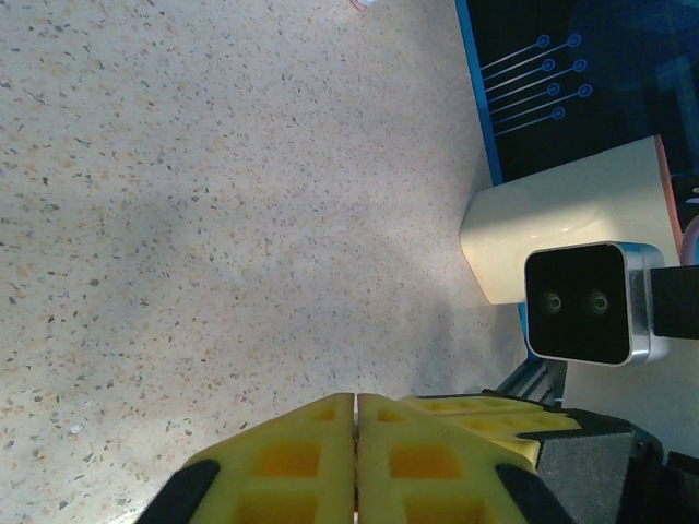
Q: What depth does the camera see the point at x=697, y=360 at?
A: About 13.4 cm from the camera.
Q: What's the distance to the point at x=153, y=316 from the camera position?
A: The point at x=153, y=316 sits about 21.0 cm away.
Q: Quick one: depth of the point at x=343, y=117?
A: About 35.9 cm.
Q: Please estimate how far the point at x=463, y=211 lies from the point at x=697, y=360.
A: That's roughly 39.5 cm.
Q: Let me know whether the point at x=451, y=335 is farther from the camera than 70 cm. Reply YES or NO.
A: NO
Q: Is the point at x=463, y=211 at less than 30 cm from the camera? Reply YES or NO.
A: NO
